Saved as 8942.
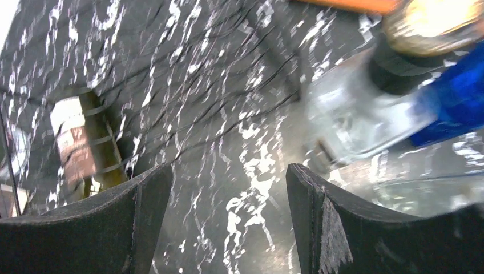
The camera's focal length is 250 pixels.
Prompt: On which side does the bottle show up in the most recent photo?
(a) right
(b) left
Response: b

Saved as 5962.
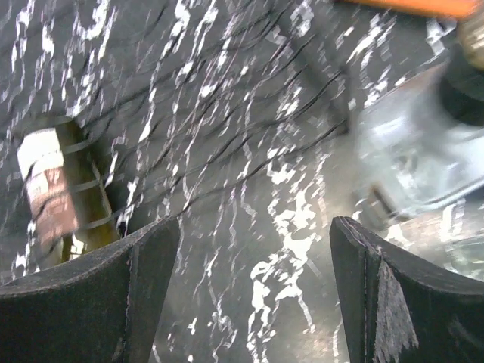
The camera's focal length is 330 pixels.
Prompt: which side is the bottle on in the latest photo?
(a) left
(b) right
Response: a

